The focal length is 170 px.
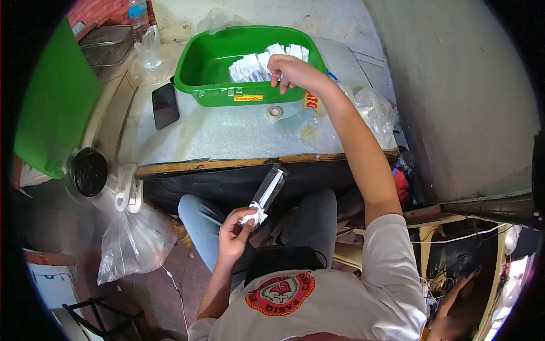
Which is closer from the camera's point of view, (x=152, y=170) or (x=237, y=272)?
(x=152, y=170)

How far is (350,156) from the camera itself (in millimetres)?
297

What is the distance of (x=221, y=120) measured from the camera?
43.5 cm

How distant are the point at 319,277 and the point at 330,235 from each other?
0.315 m

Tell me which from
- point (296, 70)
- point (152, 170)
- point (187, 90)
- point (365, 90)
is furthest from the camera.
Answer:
point (365, 90)

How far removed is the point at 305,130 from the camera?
1.403ft

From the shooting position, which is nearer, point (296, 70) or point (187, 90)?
point (296, 70)

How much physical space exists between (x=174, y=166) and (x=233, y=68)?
0.328 m

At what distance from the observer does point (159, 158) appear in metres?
0.380

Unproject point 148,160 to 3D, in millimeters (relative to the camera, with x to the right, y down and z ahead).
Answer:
(-360, -39, 373)

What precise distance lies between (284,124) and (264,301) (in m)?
0.416

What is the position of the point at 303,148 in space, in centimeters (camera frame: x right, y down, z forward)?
(6.0, -6.6, 44.1)

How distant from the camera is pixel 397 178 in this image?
1.020 m

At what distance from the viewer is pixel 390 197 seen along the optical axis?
0.857ft

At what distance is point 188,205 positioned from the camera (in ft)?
1.658

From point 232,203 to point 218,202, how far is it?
0.056 metres

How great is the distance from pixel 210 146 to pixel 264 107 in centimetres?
18.3

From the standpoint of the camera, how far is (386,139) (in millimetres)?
454

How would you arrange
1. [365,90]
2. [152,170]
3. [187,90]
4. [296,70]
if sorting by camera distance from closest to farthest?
[296,70] → [187,90] → [152,170] → [365,90]

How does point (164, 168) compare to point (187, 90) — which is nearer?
point (187, 90)

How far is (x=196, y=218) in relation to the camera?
18.98 inches

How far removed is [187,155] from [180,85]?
177mm

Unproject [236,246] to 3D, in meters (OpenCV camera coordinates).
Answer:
(-0.091, 0.148, 0.331)
